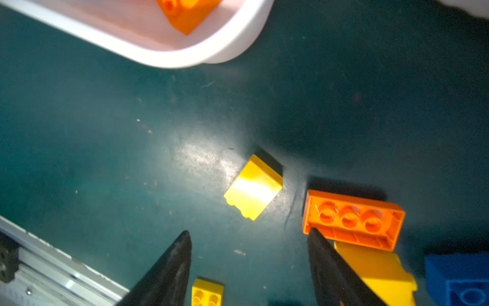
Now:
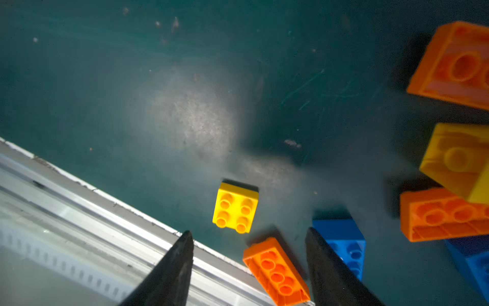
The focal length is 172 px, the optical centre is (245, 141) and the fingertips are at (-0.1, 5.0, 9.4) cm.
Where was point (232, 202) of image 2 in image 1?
[202, 298]
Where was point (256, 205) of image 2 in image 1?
[220, 300]
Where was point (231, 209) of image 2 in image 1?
[201, 303]
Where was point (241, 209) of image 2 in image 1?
[208, 303]
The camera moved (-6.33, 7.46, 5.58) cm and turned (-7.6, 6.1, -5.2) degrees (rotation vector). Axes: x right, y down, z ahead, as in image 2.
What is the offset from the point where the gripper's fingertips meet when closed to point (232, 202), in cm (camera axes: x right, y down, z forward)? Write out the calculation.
In image 1: (202, 298)
Lens distortion: small, but non-square pixels can throw off triangulation
Estimated depth ≈ 13.4 cm
Right of the camera ≈ -1.0 cm
Down from the camera ≈ 4.5 cm
From the fingertips = (right, down, depth) - fingertips = (-1.0, 4.5, 13.4) - (-0.1, 5.0, 9.4) = (-0.9, -0.5, 4.0) cm
Between the fingers? no
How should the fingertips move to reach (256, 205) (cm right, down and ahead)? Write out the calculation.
In image 1: (220, 300)
Lens distortion: small
Corrected for the turn = (220, 300) rotated by (7.6, -6.1, 5.2) degrees = (192, 262)
Disparity in x = 192 - 256 = -64 px
Pixels from centre = 192 - 245 = -53 px
Depth = (focal length · move right - pixels from centre · move ahead) / disparity = (172 · (-6.33) - (-53) · 5.58) / (-64) = (-1088.76 - (-295.74)) / (-64) = -793.02 / (-64) = 12.4 cm
Right of the camera ≈ 0.8 cm
Down from the camera ≈ 4.3 cm
From the fingertips = (right, down, depth) - fingertips = (0.8, 4.3, 12.4) - (-0.1, 5.0, 9.4) = (0.9, -0.7, 3.0) cm
Between the fingers? no
